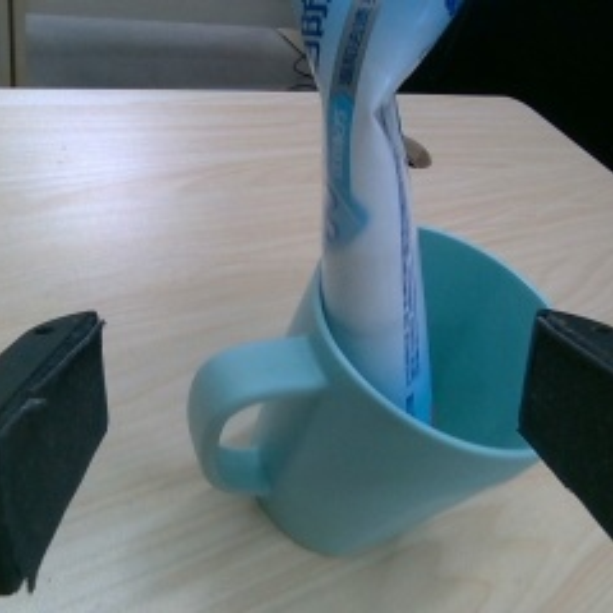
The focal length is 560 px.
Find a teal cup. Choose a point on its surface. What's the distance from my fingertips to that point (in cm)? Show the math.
Where the fingertips would meet: at (308, 343), depth ≈ 11.4 cm
Teal cup: at (353, 471), depth ≈ 15.9 cm
Forward = object depth - fingertip depth = 15.9 - 11.4 = 4.5 cm
Right of the fingertips ≈ 1.7 cm
Down from the fingertips ≈ 4.0 cm
Total distance = √(forward² + right² + down²) = √(4.5² + 1.7² + 4.0²) = 6.3 cm
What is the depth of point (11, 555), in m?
0.067
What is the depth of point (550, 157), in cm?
52.9
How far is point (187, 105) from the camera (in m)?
0.396
